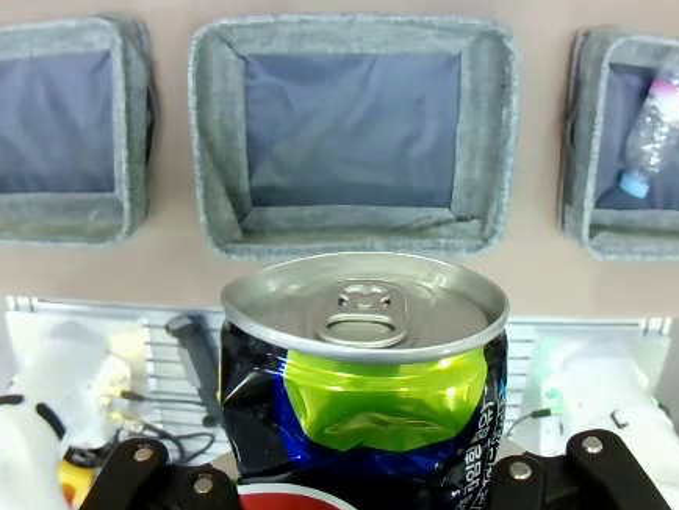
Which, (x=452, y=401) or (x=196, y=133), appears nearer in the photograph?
(x=452, y=401)

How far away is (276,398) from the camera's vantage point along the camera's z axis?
0.107 meters

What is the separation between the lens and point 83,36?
514 millimetres

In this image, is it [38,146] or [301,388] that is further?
[38,146]

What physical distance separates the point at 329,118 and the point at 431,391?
0.480 meters

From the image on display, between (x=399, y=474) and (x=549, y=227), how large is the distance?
1.782ft

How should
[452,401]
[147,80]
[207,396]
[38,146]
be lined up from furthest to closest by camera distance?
1. [207,396]
2. [38,146]
3. [147,80]
4. [452,401]

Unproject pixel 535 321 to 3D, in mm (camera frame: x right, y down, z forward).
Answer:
(287, 97, 795)

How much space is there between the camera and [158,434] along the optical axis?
83.4 centimetres

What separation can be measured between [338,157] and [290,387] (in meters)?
0.479

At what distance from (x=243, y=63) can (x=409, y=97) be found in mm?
167

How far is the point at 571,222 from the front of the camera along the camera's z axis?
549 millimetres

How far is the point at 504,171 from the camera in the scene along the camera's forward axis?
0.503m

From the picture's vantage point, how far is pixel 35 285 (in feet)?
2.086

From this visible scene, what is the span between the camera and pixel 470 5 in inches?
20.22

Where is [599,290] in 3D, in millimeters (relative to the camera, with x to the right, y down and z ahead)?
(308, 41, 623)

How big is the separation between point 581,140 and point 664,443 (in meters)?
0.394

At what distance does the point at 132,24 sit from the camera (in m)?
0.507

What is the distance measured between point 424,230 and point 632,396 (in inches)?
16.15

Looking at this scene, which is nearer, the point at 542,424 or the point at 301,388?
the point at 301,388

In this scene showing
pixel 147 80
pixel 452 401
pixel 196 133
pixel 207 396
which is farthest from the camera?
pixel 207 396

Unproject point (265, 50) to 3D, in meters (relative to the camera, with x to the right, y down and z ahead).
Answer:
(-0.072, -0.199, 0.526)

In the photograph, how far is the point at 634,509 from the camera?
0.089 metres
